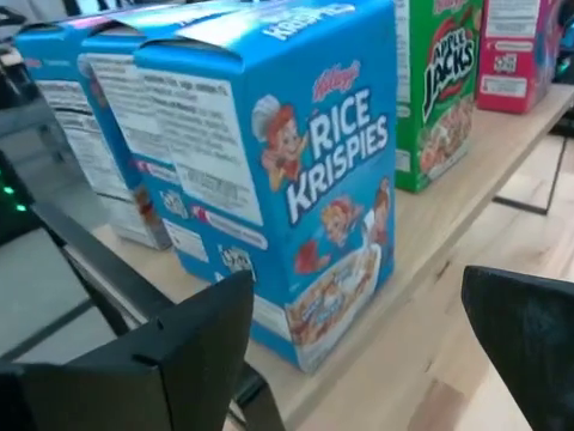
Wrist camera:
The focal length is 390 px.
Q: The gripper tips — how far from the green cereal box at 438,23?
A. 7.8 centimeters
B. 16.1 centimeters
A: B.
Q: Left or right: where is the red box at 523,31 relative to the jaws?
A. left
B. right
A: B.
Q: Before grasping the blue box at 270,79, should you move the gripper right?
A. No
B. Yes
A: A.
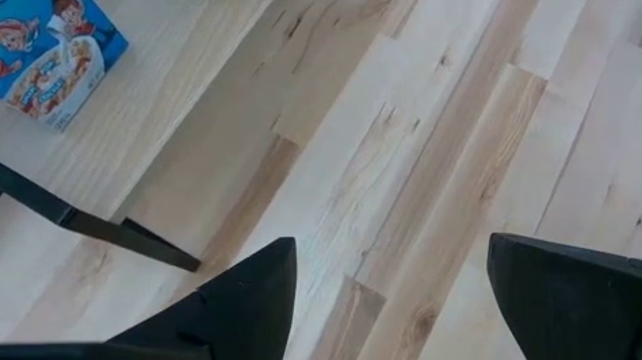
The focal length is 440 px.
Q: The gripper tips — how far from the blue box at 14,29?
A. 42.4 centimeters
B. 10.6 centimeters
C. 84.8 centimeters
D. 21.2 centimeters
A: D.
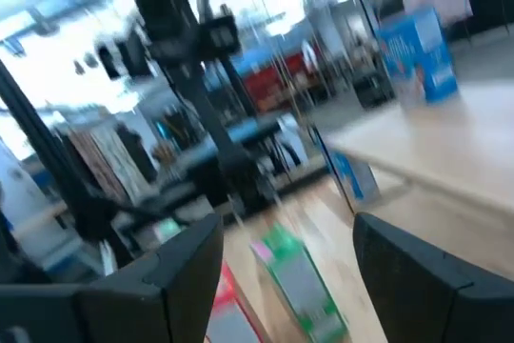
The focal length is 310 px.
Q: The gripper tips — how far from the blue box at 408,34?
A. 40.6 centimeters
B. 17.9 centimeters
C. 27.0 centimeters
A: A.
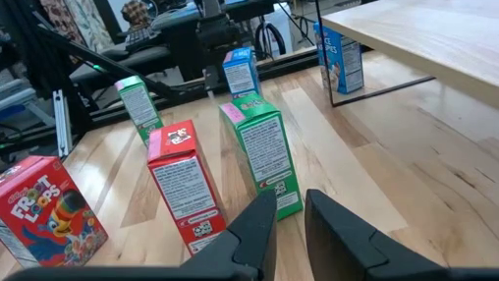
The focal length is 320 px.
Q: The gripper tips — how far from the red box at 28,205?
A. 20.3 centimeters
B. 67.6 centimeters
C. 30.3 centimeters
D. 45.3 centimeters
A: C.
